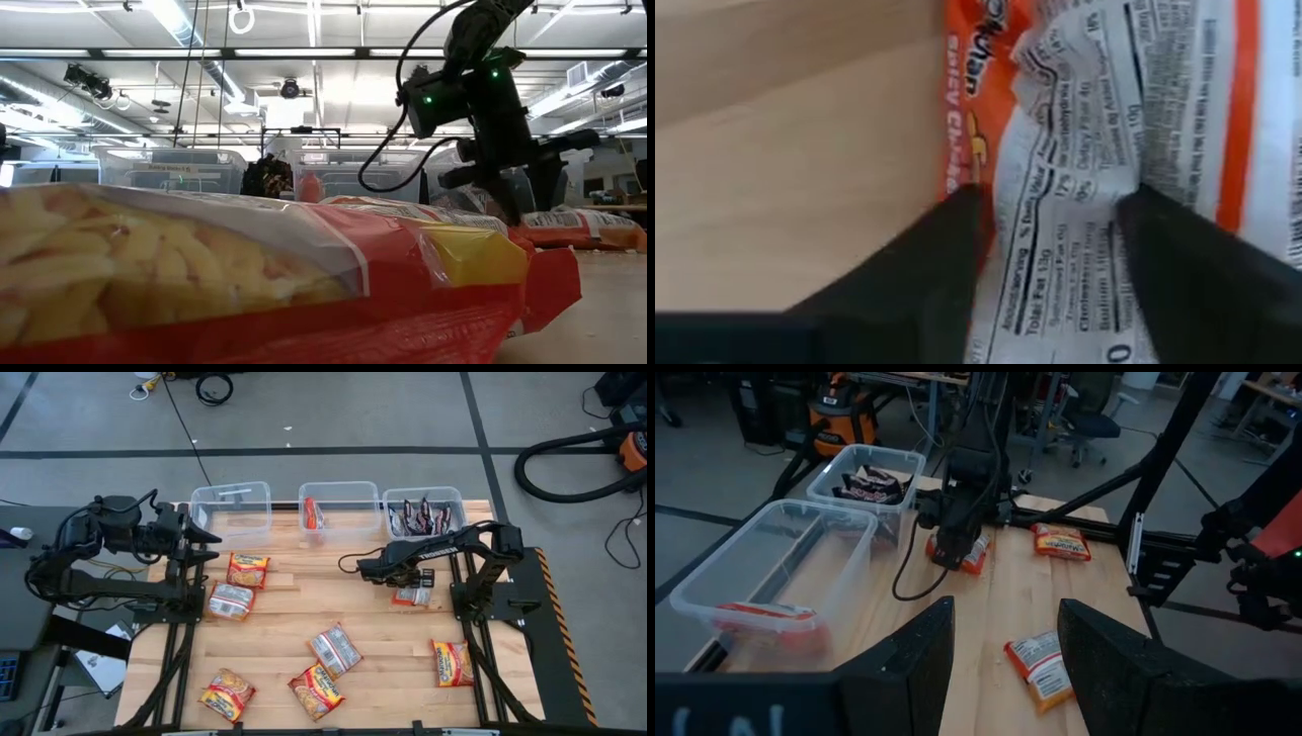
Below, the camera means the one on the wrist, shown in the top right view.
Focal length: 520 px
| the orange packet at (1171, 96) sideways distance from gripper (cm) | right: 1.9 |
